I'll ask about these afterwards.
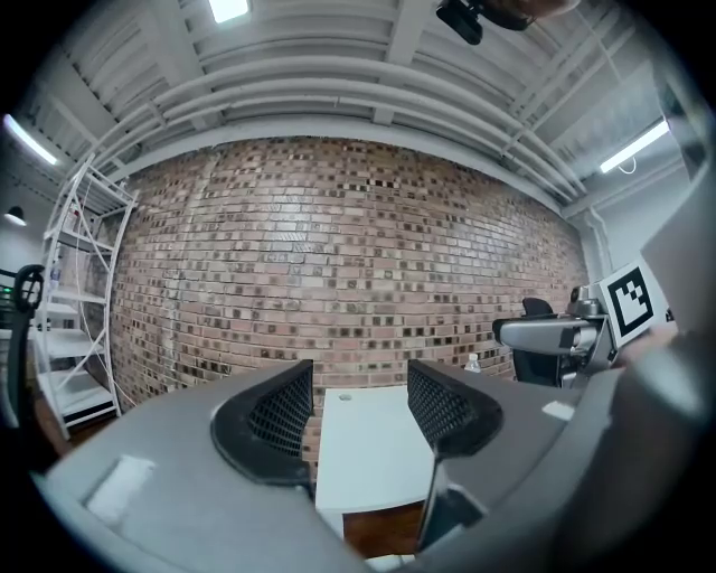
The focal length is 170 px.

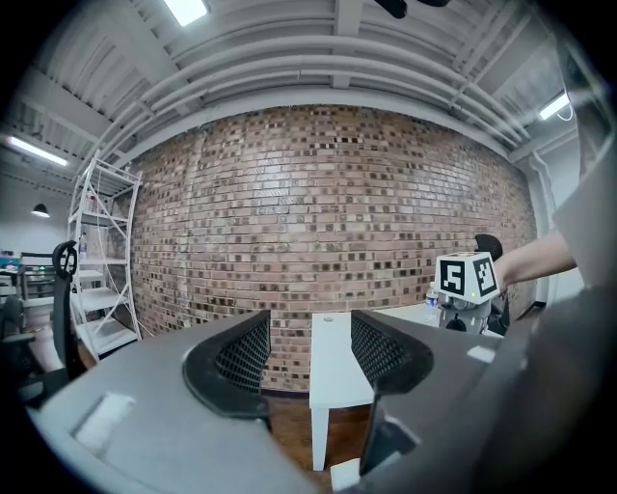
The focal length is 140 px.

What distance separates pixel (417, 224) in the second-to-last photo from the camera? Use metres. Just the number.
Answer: 0.952
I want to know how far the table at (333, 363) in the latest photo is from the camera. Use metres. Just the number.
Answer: 0.407
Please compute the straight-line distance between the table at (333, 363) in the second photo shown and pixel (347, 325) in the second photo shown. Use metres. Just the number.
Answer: 0.288
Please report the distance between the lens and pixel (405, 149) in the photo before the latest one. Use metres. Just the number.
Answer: 1.054
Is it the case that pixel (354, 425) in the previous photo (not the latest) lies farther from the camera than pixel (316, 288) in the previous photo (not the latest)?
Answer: No.
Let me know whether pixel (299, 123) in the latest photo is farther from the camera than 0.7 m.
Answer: Yes.
